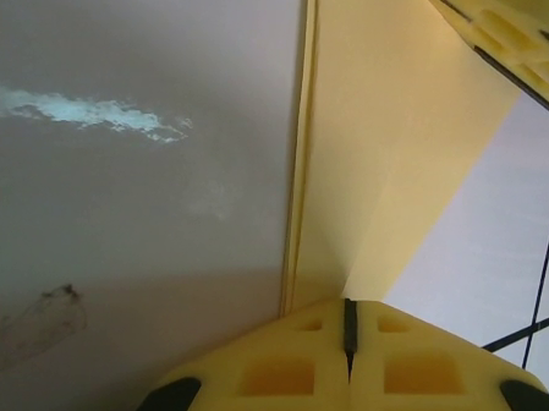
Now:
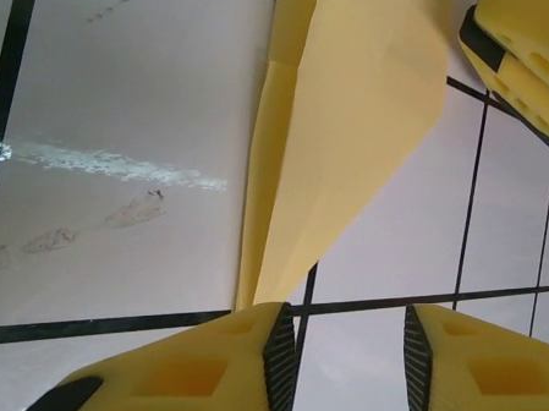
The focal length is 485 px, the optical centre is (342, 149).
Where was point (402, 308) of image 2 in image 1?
hidden
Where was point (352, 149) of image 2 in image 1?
[426, 150]
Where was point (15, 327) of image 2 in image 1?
out of view
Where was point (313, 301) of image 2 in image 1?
hidden
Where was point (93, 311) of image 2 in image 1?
out of view
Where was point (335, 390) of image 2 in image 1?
out of view
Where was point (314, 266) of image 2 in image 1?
hidden
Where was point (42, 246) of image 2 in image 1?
out of view
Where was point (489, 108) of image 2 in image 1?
out of view
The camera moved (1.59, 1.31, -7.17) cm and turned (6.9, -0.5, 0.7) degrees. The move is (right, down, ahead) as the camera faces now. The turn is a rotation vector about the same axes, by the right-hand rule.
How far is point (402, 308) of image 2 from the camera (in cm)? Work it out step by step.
Match in image 1: hidden, so can't triangulate
Depth ≈ 20.9 cm
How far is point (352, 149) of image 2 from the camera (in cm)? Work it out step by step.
Match in image 1: (426, 150)
Lens distortion: small
Without the rotation = (426, 150) rotated by (-6.9, 0.5, -0.7) degrees = (431, 208)
Parallax in x = 431 - 352 = 79 px
Pixels from centre = 431 - 342 = 89 px
Depth = (focal length * move right - pixels from centre * move ahead) / parallax = (485 * 1.59 - 89 * (-7.17)) / 79 = (771.15 - (-638.13)) / 79 = 1409.28 / 79 = 17.8 cm
